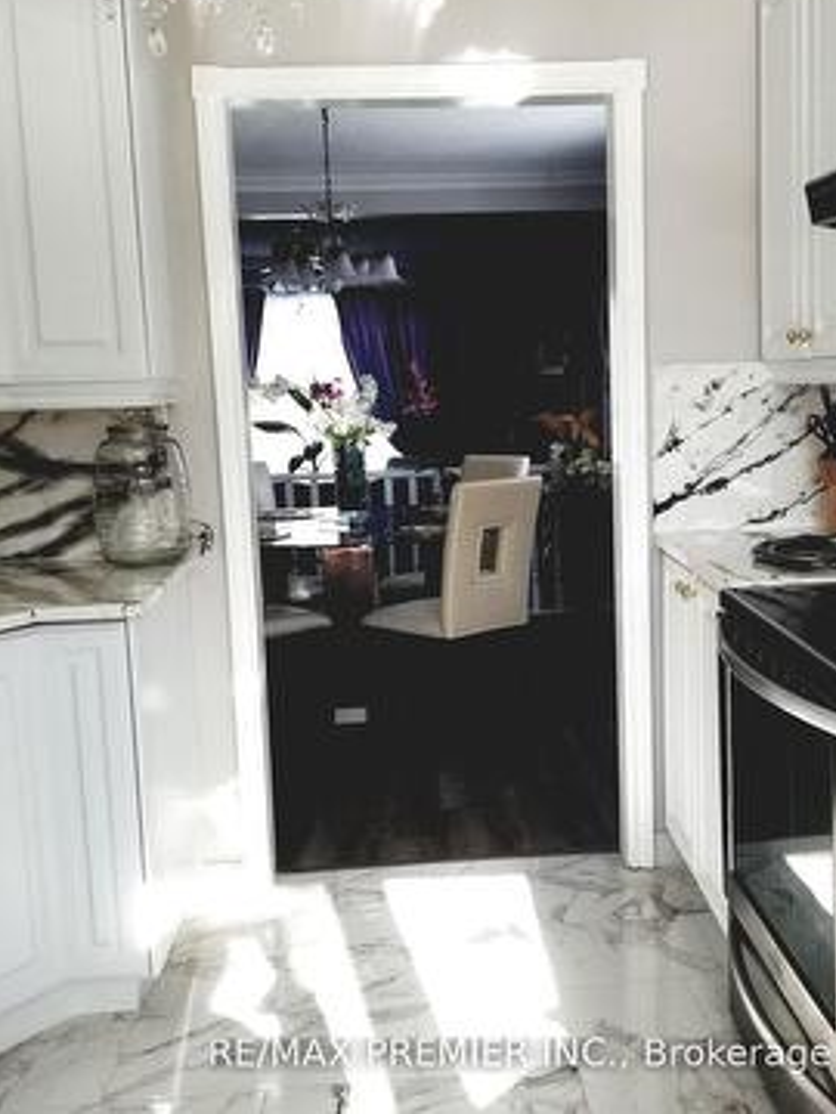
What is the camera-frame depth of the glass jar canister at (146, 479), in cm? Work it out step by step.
Opposite edges: (134, 412), (143, 565)
Physical span parallel to the image plane ≈ 37.4 cm
Apparent span = √((143 - 134)² + (565 - 412)²) = 153 px
Focal length ≈ 1120 px
Distance from the camera = focal length · physical span / apparent span = 1120 · 37.4 / 153 = 273.8 cm
